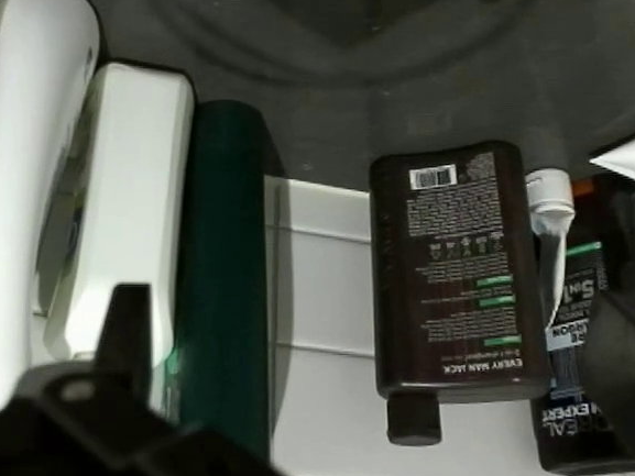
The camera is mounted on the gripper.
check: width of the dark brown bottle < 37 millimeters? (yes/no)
No.
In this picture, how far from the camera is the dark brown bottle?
419 millimeters.
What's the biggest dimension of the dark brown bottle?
138 millimeters.
